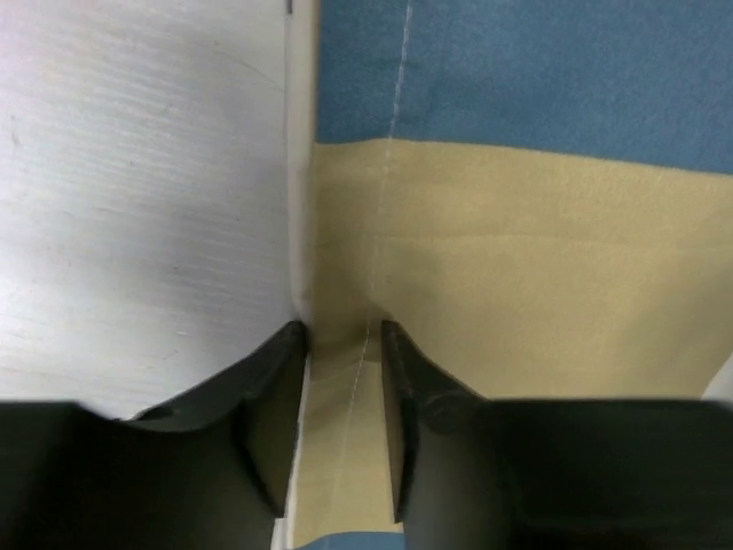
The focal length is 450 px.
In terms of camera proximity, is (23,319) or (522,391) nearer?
(23,319)

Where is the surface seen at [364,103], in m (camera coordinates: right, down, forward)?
(0.002, -0.043, 0.109)

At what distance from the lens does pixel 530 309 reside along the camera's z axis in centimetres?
15.5

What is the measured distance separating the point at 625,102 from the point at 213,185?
0.111 metres

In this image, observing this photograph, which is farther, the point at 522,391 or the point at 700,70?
the point at 522,391

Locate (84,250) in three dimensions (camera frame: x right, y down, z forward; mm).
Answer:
(-73, -8, 119)

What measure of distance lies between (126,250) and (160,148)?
0.102 feet

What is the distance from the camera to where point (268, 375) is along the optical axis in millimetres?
96

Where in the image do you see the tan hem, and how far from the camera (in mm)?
[344,378], 159 mm

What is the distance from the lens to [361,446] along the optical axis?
181 mm

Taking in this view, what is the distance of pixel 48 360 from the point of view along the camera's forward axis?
13.9cm

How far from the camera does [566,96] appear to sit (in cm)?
11.6

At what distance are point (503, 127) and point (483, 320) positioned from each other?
0.216 ft

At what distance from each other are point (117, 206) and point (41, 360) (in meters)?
0.062

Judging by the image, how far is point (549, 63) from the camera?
0.364 ft

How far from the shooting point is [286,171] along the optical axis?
11.6cm

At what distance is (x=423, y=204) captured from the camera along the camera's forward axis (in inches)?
5.00

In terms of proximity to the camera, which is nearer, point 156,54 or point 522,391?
point 156,54
